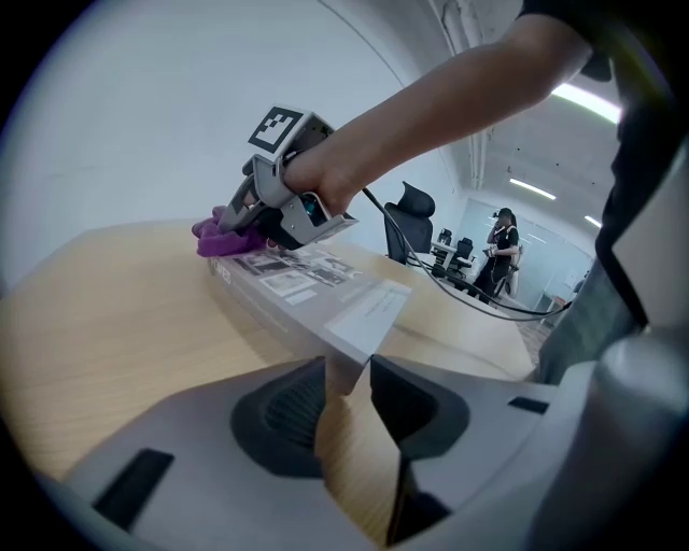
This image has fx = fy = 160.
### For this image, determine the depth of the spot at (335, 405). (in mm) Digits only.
97

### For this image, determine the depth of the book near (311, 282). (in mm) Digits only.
181

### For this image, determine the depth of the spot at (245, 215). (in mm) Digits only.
171

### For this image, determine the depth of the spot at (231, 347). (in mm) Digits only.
115

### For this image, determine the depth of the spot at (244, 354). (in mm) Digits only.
113

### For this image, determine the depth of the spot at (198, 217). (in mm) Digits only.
530

